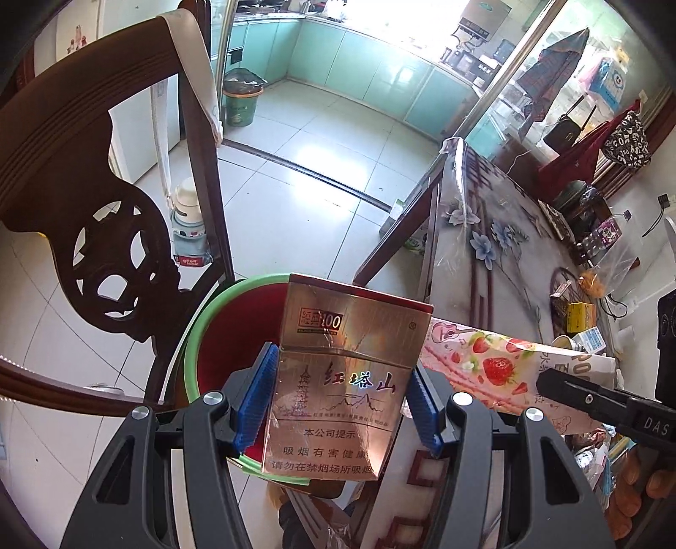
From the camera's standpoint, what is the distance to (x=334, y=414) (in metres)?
0.09

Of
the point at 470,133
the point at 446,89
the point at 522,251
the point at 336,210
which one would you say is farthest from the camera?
the point at 446,89

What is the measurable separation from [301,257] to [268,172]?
0.58 metres

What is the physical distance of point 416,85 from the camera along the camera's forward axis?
1.75m

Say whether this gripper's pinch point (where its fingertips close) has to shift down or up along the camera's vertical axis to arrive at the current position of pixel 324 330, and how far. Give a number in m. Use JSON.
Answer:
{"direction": "up", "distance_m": 0.019}

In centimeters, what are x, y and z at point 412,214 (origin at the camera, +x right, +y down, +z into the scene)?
(22.4, -21.2, 74.2)

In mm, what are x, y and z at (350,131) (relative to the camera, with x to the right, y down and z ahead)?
(87, -1173, 1751)

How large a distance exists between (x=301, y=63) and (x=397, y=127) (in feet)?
3.83

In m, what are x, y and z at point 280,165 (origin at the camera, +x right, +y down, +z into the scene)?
(-0.332, -0.683, 1.353)

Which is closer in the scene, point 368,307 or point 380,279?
point 368,307

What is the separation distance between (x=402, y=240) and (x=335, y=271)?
385 millimetres

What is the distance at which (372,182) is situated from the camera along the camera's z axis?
1518mm

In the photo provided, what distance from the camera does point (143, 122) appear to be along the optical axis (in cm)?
81.6

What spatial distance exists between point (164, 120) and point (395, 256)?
3.863 ft

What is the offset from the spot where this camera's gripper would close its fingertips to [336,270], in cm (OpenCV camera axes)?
(-0.7, -9.9, 101.8)

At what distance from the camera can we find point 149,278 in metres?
0.28

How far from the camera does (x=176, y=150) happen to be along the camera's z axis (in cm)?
118.5

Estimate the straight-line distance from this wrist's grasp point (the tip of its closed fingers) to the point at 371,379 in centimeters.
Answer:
4.0

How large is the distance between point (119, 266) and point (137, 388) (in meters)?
0.77

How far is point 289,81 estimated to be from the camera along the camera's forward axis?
1.98 meters

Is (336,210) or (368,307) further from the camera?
(336,210)

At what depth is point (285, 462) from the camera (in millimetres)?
89

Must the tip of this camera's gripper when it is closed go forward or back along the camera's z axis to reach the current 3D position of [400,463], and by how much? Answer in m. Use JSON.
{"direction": "forward", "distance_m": 0.065}

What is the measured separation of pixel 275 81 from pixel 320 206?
1739mm

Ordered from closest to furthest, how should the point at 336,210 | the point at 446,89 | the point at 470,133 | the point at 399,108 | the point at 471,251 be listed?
1. the point at 471,251
2. the point at 470,133
3. the point at 336,210
4. the point at 446,89
5. the point at 399,108

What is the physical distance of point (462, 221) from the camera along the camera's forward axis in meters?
0.36
